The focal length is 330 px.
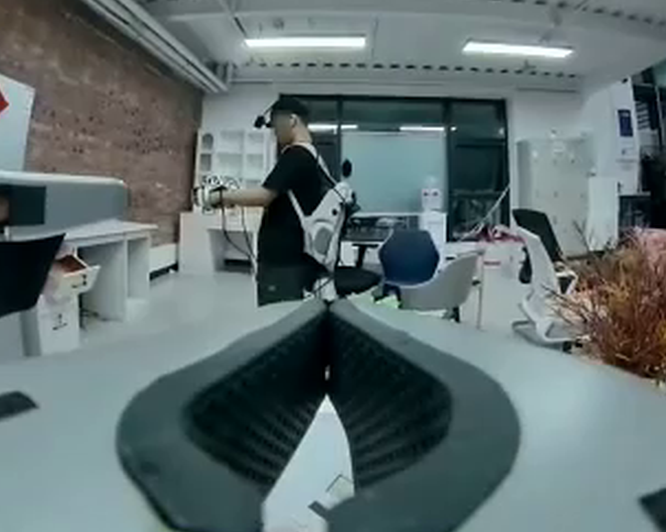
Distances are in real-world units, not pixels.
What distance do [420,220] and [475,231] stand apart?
37.48 inches

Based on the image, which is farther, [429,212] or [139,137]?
[429,212]

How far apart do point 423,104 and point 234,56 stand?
2.704m

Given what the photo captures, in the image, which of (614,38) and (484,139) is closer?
(614,38)

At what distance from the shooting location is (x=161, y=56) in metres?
2.796

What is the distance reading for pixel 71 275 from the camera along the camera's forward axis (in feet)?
5.289

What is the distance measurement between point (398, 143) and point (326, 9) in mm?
2378

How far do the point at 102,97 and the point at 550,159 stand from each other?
16.527 feet

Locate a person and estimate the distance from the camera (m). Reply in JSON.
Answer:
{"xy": [291, 214], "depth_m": 1.483}

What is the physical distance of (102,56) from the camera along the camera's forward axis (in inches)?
83.39

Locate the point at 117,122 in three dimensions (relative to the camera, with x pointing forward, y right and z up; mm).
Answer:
(2568, -2039, 1191)

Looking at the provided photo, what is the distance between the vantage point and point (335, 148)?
14.357ft

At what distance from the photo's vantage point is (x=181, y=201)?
4023mm

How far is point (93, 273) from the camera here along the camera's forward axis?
177.0cm

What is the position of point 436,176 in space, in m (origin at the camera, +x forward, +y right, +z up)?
(4.371, 1.440, 1.166)

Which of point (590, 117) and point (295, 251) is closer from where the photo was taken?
point (295, 251)

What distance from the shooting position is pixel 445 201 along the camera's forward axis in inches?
175.28

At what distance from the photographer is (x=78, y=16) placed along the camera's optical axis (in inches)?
66.94
